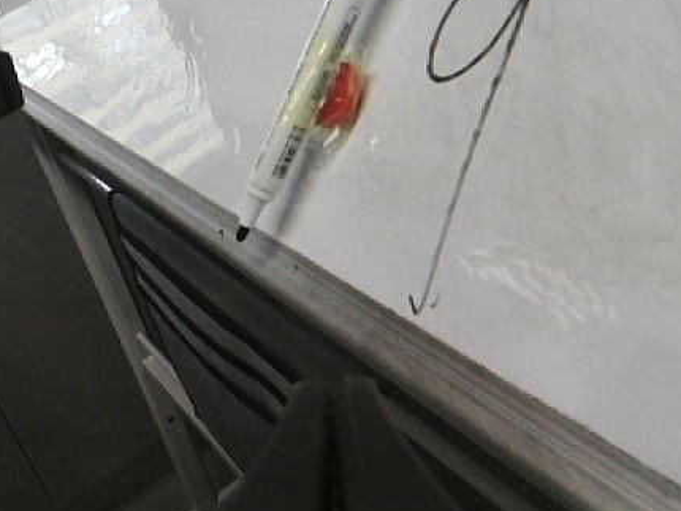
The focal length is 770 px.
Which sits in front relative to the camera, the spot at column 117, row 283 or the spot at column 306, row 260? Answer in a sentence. I'd say the spot at column 306, row 260.
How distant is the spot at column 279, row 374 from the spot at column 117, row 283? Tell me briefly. Somewhere around 555 millimeters.
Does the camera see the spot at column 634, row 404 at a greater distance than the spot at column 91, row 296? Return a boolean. False
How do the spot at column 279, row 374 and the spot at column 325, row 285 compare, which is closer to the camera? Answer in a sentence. It's the spot at column 325, row 285.
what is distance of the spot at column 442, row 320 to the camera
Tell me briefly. Maybe 270 millimeters.
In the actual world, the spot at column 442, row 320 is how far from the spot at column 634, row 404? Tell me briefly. 73 millimeters
